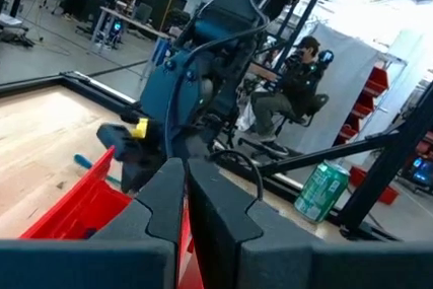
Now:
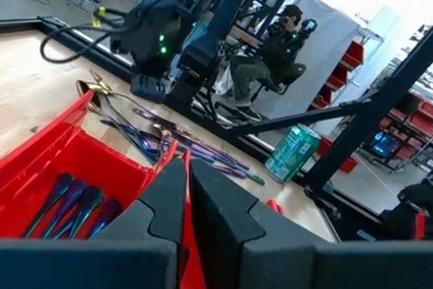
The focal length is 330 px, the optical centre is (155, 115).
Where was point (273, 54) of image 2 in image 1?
[293, 87]
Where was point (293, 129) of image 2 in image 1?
[320, 166]
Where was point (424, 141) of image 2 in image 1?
out of view
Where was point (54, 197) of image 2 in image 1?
hidden
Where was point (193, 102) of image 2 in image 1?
[214, 145]
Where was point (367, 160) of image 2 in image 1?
[409, 189]
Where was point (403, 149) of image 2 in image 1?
out of view
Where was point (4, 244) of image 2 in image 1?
on the gripper
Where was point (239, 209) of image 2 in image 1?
on the gripper
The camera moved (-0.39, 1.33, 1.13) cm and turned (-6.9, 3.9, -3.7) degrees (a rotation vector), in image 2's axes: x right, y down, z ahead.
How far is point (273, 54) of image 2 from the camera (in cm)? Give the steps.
Match in image 1: (293, 87)
Lens distortion: small
With the camera's turn undone = (293, 87) rotated by (6.9, -3.9, 3.7) degrees = (272, 56)
Shift in y = 56 - 54 = 2 px, too small to triangulate
Depth: about 272.9 cm
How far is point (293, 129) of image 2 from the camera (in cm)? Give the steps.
Match in image 1: (320, 166)
Lens distortion: small
With the camera's turn undone = (320, 166) rotated by (6.9, -3.9, 3.7) degrees = (289, 134)
Shift in y = 134 - 129 = 5 px, too small to triangulate
Depth: about 70.9 cm
